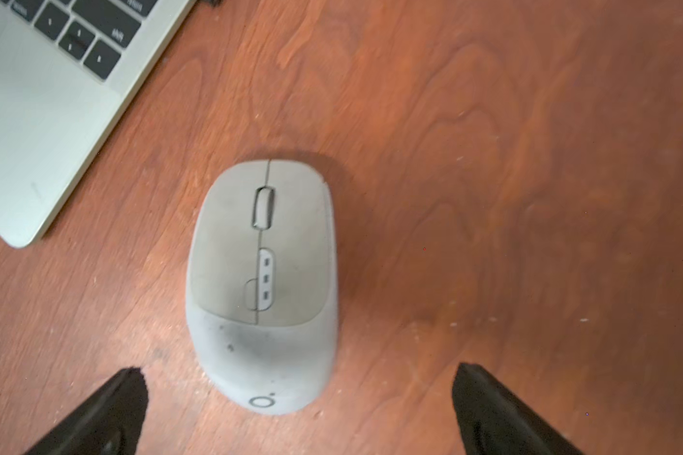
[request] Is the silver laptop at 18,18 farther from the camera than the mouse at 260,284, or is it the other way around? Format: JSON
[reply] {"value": "silver laptop"}
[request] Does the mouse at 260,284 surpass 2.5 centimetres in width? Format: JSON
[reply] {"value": true}
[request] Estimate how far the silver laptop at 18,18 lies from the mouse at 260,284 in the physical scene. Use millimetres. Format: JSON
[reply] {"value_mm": 196}
